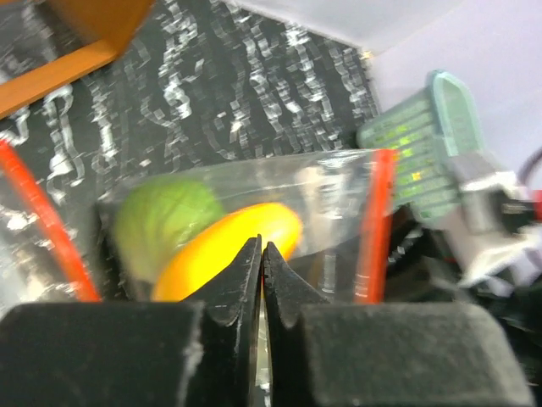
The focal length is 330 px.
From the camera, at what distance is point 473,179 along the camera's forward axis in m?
0.195

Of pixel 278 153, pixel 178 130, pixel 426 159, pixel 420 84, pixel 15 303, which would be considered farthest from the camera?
pixel 420 84

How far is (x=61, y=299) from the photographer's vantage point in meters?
0.270

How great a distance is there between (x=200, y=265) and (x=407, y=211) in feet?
0.502

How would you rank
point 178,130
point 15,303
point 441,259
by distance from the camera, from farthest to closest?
1. point 178,130
2. point 15,303
3. point 441,259

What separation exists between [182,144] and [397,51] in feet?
2.206

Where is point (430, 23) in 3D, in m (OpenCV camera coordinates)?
(0.381, -0.419, 0.753)

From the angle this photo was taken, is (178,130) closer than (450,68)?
Yes

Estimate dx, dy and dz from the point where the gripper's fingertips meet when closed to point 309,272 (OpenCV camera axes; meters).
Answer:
(0.036, 0.032, 0.103)

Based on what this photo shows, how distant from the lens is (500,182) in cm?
19.2

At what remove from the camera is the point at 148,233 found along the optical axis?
0.833ft

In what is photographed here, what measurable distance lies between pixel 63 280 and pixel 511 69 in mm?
828

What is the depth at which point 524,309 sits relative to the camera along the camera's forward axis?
0.222m

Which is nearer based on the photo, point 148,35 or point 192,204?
point 192,204

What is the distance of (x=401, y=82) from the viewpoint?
80.7 cm

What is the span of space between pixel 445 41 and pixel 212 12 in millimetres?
547

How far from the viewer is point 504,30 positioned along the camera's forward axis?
654 millimetres

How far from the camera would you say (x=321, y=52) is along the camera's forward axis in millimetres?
667

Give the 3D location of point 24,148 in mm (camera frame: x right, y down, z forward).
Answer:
(-206, -49, 281)

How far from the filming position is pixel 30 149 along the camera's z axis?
0.284 metres

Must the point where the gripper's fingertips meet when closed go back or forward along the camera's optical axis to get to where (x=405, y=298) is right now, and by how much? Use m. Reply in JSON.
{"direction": "forward", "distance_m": 0.054}

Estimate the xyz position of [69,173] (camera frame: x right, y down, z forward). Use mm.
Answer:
(-178, -29, 299)

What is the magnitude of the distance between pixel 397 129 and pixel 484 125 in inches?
10.26

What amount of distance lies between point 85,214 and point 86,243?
0.087ft

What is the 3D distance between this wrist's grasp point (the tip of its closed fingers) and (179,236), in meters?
0.110

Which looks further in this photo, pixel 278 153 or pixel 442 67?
pixel 442 67

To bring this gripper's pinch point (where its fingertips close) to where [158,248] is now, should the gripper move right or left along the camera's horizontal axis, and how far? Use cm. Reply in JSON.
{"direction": "left", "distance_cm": 7.7}
